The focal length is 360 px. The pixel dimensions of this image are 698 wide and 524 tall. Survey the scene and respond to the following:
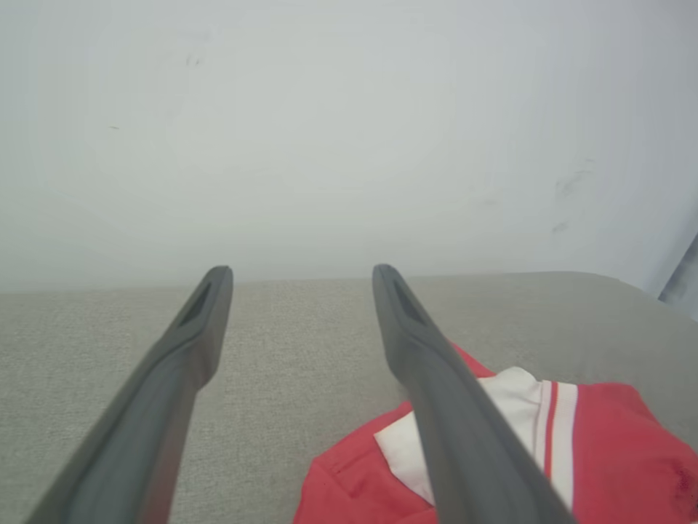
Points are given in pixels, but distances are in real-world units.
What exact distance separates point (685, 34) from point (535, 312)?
68.2 centimetres

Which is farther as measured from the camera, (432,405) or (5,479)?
(5,479)

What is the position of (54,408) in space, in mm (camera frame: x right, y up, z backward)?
(-216, -109, -239)

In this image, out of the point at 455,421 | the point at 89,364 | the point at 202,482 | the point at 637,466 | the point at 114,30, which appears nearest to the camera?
the point at 455,421

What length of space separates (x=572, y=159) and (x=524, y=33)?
10.82 inches

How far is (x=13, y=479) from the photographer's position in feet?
0.63

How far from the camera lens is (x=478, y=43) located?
559 millimetres

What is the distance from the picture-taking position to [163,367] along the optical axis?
0.221ft

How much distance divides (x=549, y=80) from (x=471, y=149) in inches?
7.02

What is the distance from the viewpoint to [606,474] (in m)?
0.18

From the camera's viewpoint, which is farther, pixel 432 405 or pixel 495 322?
pixel 495 322

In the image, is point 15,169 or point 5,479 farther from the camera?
point 15,169

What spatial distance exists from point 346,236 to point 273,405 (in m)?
0.40

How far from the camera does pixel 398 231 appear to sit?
671 mm

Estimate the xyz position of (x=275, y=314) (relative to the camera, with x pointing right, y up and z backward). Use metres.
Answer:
(-0.081, -0.058, -0.386)

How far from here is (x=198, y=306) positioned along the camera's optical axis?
0.08 meters

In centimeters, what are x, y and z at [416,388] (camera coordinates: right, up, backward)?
(1.4, -2.7, -7.7)

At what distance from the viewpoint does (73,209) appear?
0.47m

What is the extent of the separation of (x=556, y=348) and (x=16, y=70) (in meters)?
0.71

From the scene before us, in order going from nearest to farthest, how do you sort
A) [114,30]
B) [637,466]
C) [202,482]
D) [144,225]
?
1. [637,466]
2. [202,482]
3. [114,30]
4. [144,225]

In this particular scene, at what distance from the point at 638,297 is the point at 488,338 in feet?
1.19

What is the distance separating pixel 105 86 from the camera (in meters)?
0.42

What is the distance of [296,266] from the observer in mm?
632
